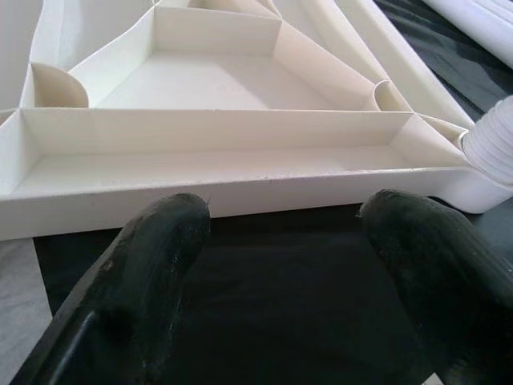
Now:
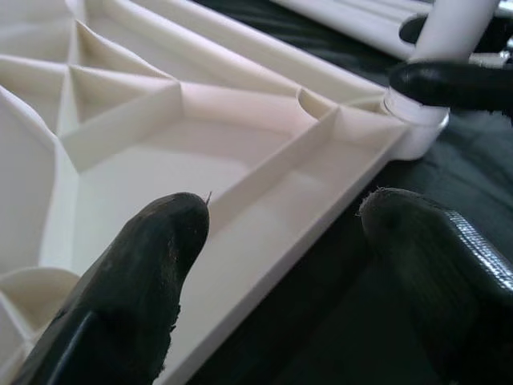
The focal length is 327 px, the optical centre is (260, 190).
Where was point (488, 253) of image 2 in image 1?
on the gripper
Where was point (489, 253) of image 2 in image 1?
on the gripper
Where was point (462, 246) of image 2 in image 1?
on the gripper
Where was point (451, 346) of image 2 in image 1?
on the gripper
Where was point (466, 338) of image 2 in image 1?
on the gripper
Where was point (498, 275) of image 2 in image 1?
on the gripper
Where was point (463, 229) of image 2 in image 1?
on the gripper
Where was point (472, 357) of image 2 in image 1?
on the gripper
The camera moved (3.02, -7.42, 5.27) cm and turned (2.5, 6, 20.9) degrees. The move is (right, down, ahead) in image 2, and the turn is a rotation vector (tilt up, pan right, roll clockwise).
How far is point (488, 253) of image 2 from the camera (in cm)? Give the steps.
Same point in image 1: it moves with the camera, so can't triangulate
Estimated depth ≈ 6.3 cm
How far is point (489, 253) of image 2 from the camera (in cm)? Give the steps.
Same point in image 1: it moves with the camera, so can't triangulate
Estimated depth ≈ 6.3 cm
